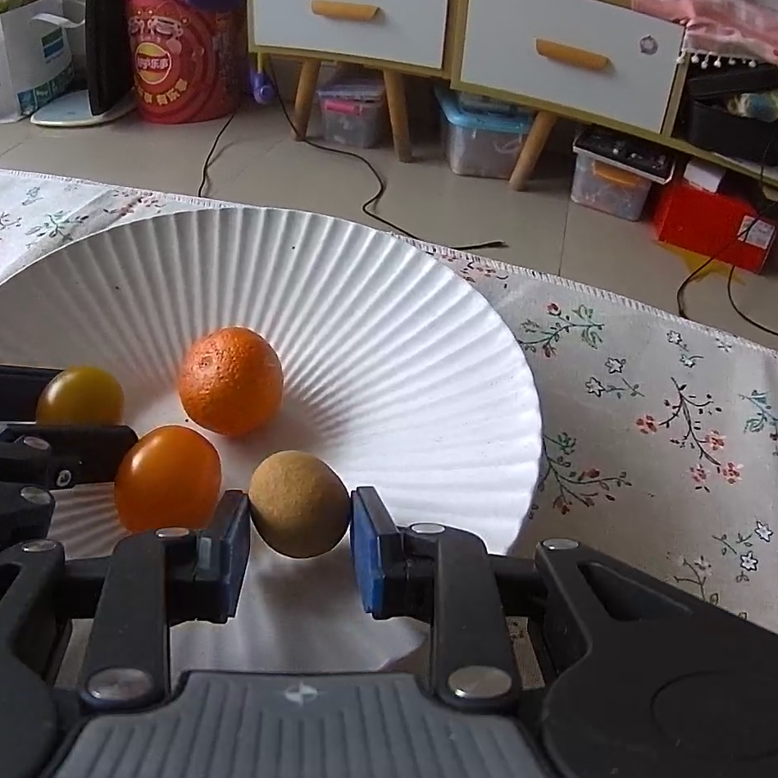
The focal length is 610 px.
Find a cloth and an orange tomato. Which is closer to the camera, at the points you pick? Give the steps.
Cloth: pixel (765, 485), depth ≈ 20.0 cm
Orange tomato: pixel (169, 478), depth ≈ 17.1 cm
Compare the depths: 17.1 < 20.0
Closer: orange tomato
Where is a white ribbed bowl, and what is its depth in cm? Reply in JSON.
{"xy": [410, 389], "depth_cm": 20.7}
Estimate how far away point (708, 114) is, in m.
0.76
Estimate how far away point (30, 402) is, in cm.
18.7
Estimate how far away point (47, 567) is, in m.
0.08
